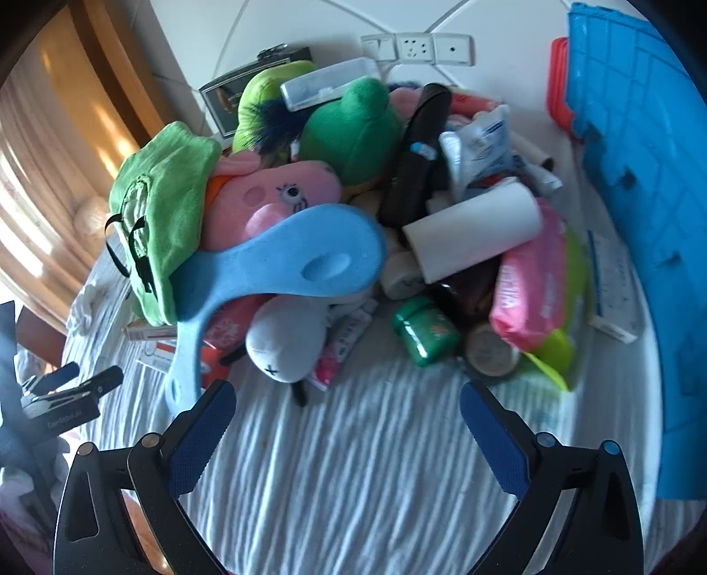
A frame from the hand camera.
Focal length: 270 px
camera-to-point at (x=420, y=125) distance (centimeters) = 19
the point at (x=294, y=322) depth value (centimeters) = 20
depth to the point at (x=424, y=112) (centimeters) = 18
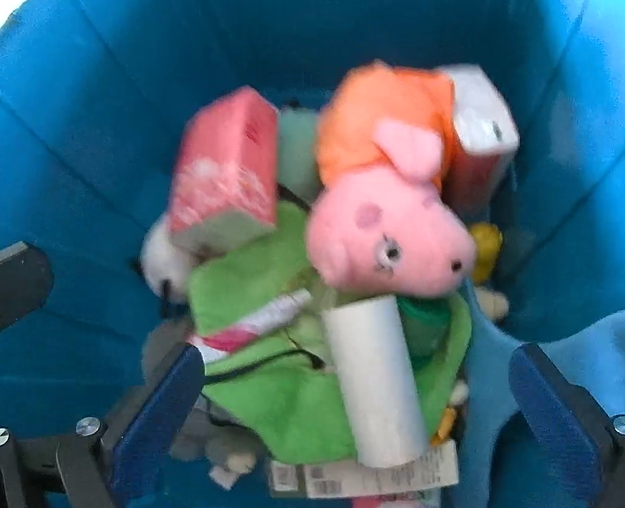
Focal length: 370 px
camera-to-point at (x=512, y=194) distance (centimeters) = 30
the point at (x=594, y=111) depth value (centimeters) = 16
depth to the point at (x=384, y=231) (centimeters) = 22
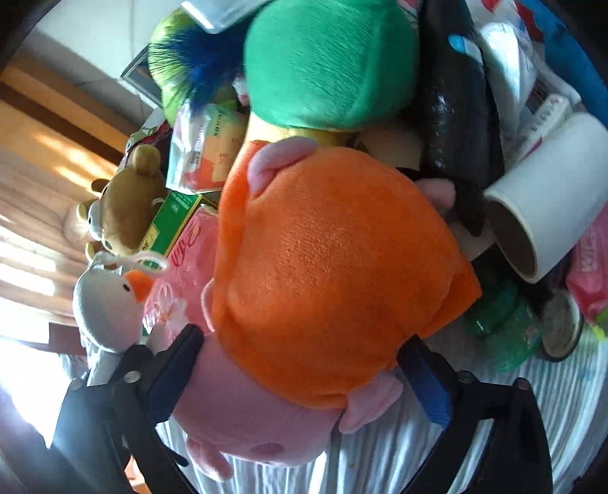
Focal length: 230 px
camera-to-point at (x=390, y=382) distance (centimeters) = 10
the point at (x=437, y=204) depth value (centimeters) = 9
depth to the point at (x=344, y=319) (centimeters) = 8
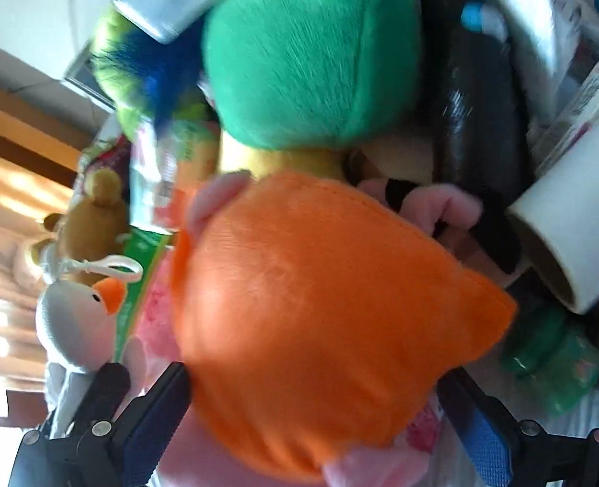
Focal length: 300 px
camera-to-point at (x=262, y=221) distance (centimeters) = 9
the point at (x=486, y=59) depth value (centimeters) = 7
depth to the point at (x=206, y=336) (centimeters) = 10
